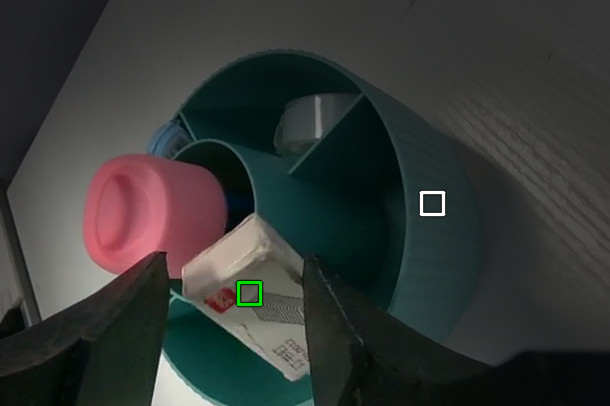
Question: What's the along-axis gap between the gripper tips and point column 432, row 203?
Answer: about 28 mm

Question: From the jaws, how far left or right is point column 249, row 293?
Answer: 5 mm right

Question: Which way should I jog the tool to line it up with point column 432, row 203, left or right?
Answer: right

